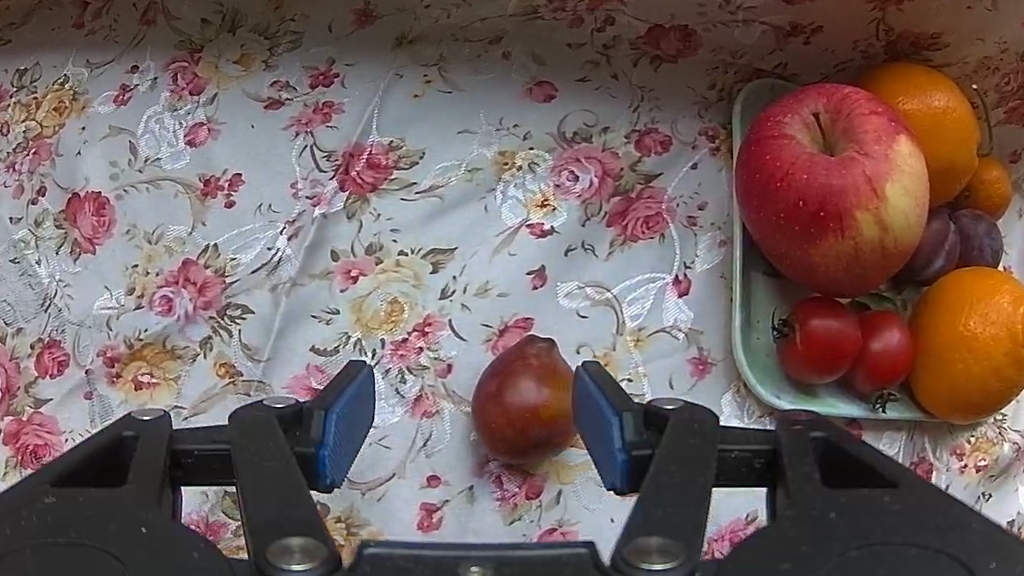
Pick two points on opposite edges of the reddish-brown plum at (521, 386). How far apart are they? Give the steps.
Actual size ≈ 4.0 cm
Edges: (520, 339), (524, 466)
Apparent size = sqrt((524 - 520)^2 + (466 - 339)^2) = 127 px
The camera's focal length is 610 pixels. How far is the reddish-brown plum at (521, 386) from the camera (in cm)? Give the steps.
Distance from the camera = focal length * actual size / apparent size = 610 * 4.0 / 127 = 19.2 cm
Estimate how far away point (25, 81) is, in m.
0.212
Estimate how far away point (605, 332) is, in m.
0.212
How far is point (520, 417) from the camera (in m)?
0.173
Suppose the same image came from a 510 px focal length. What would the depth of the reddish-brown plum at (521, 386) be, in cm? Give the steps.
Distance from the camera = focal length * actual size / apparent size = 510 * 4.0 / 127 = 16.1 cm
